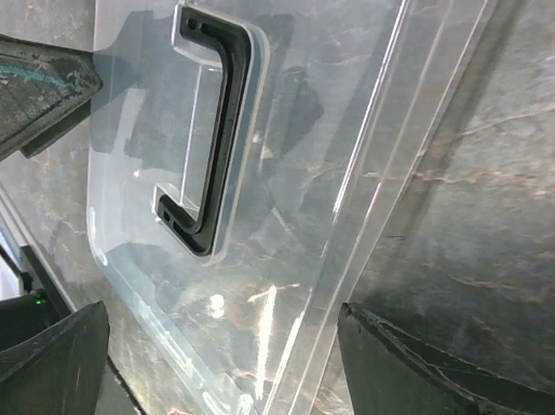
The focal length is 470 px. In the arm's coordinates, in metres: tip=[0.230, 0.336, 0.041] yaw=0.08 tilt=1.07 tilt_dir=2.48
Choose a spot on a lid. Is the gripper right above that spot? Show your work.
Lid: at (251, 99)
Spot straight below the gripper: (301, 291)
Offset right in the image ≈ -0.027 m
Offset up in the image ≈ 0.068 m
Image right, in the arm's axes = (cos(yaw), sin(yaw)) = (cos(0.08), sin(0.08)) = (0.997, 0.080)
Image up, in the arm's axes = (-sin(yaw), cos(yaw)) = (-0.080, 0.997)
Move = offset right · image right + offset up · image up = -0.027 · (0.997, 0.080) + 0.068 · (-0.080, 0.997) = (-0.032, 0.066) m
Goal = tip + move = (0.230, 0.336) + (-0.032, 0.066) = (0.198, 0.402) m
Distance to move = √((-0.032)² + 0.066²) = 0.073 m
Lined up (within 0.02 m)? 0.073 ≥ 0.02, so no
